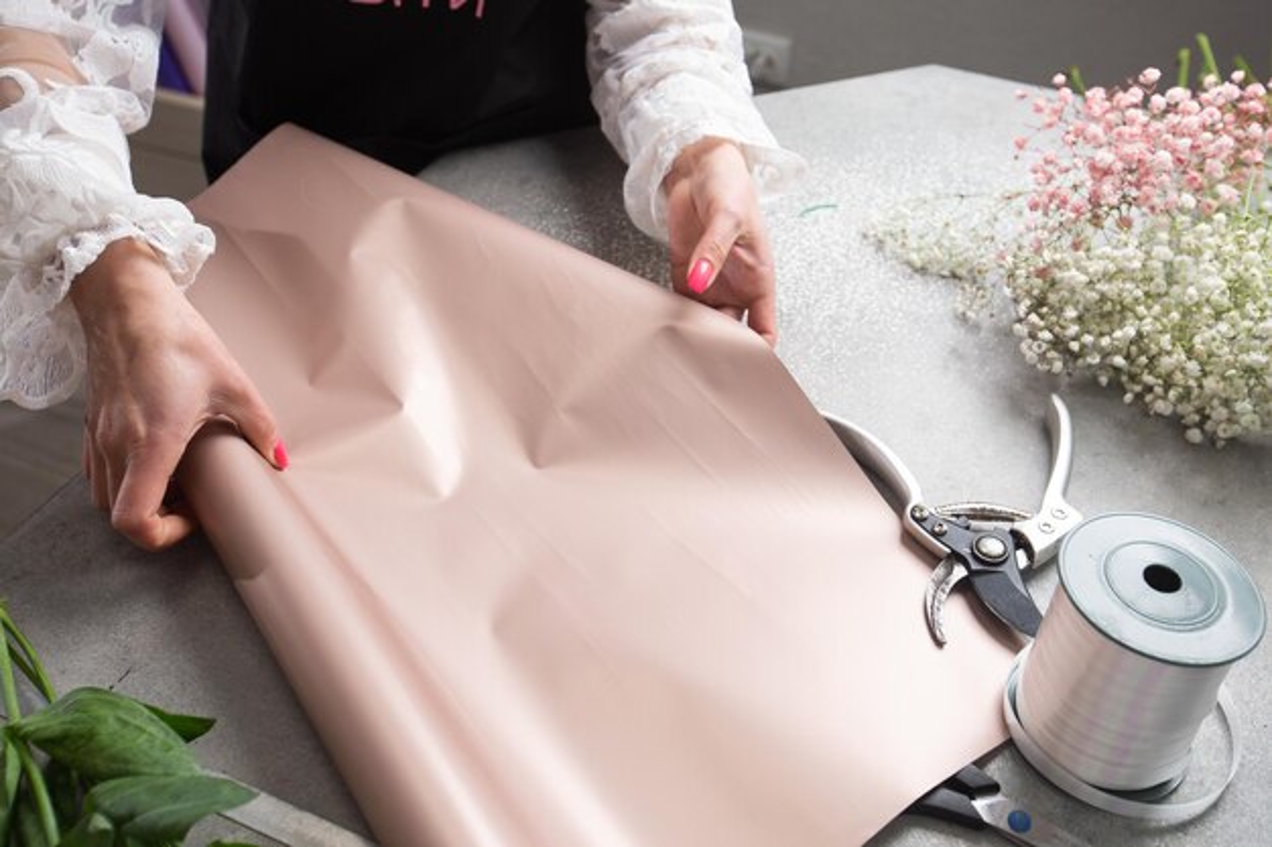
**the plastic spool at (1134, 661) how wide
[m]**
Roughly 0.090 m.

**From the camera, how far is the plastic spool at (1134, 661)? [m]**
Roughly 0.798 m.

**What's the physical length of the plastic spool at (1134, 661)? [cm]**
Roughly 13.0 cm.

